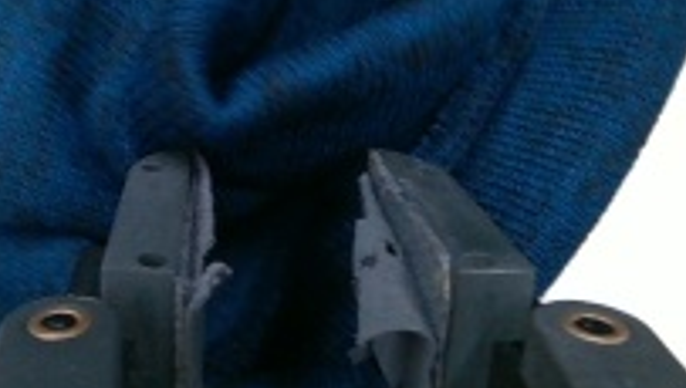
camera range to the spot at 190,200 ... 9 cm
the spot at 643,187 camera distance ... 14 cm
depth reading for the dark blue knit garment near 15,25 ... 11 cm
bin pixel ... Not visible
